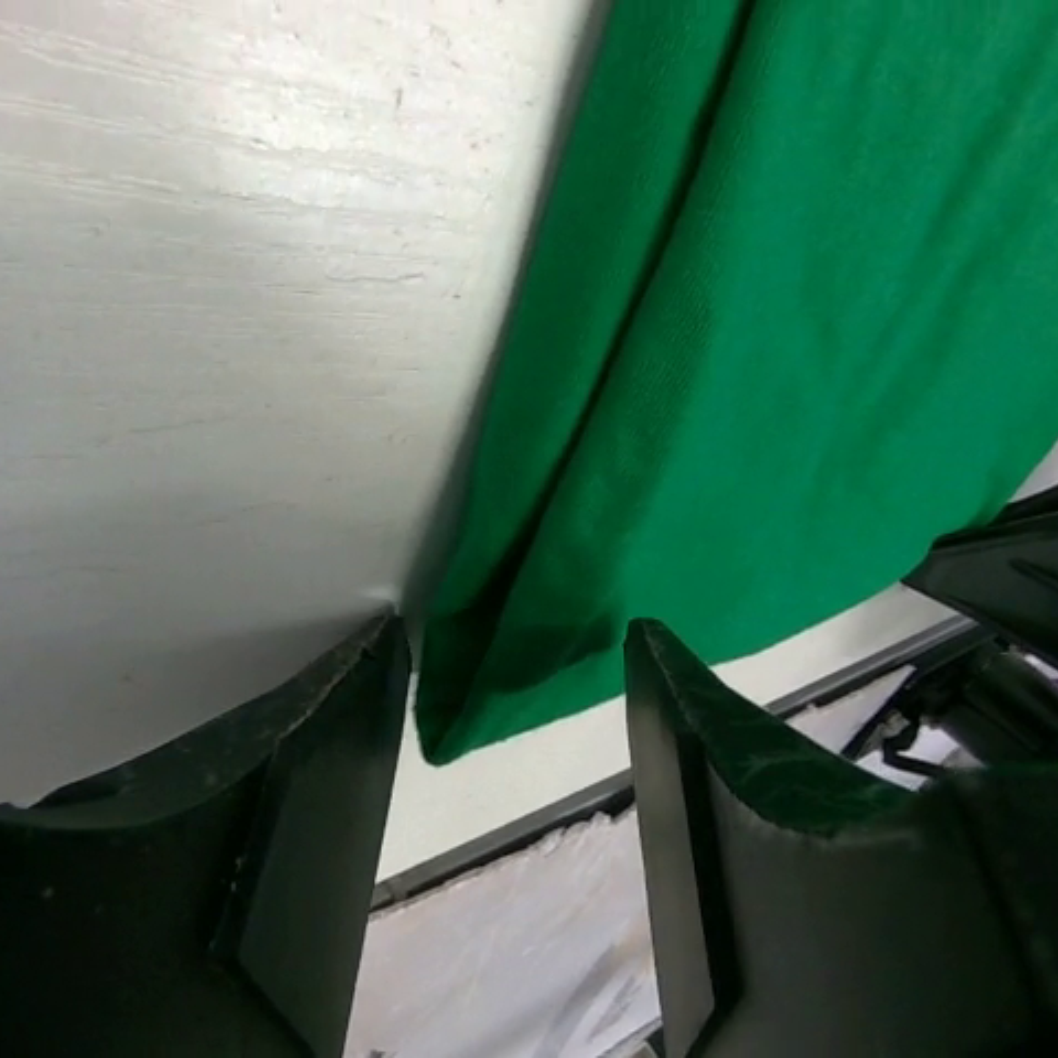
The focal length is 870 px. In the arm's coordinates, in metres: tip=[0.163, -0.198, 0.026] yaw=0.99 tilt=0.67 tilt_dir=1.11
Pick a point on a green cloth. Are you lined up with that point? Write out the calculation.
Green cloth: pixel (858, 241)
Going straight down, the gripper lands at: (510, 634)
Error right in the picture ≈ 0.075 m
Error up in the picture ≈ 0.048 m
Picture right, in the arm's axes = (cos(yaw), sin(yaw)) = (cos(0.99), sin(0.99)) = (0.549, 0.836)
Picture up, in the arm's axes = (-sin(yaw), cos(yaw)) = (-0.836, 0.549)
Move = error right × picture right + error up × picture up = 0.075 × (0.549, 0.836) + 0.048 × (-0.836, 0.549) = (0.001, 0.089) m
New position = tip + move = (0.163, -0.198) + (0.001, 0.089) = (0.164, -0.109) m
Distance to move = √(0.001² + 0.089²) = 0.089 m
Lined up (within 0.02 m)? 0.089 ≥ 0.02, so no
